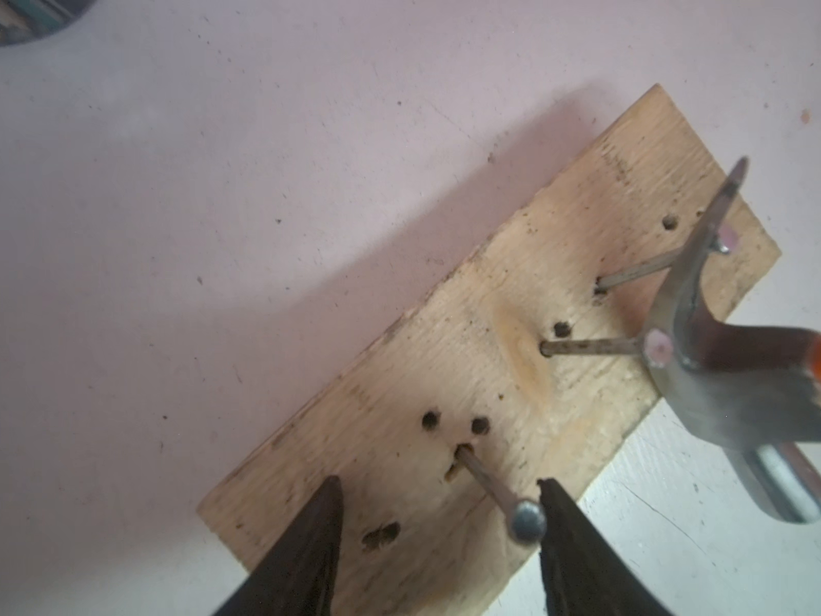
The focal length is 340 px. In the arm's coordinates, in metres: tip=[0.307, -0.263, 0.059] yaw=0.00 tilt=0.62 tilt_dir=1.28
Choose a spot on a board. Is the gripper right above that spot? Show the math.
Board: at (458, 364)
Where the gripper would land: (435, 491)
Error right in the picture ≈ 0.008 m
Error up in the picture ≈ 0.034 m
Picture right, in the arm's axes = (cos(yaw), sin(yaw)) = (cos(0.00), sin(0.00)) = (1.000, 0.000)
Picture up, in the arm's axes = (-sin(yaw), cos(yaw)) = (0.000, 1.000)
Move = error right * picture right + error up * picture up = 0.008 * (1.000, 0.000) + 0.034 * (0.000, 1.000) = (0.008, 0.034) m
New position = tip + move = (0.307, -0.263) + (0.008, 0.034) = (0.315, -0.229) m
Length of the move = sqrt(0.008^2 + 0.034^2) = 0.035 m
Lined up (within 0.02 m)? 0.035 >= 0.02, so no
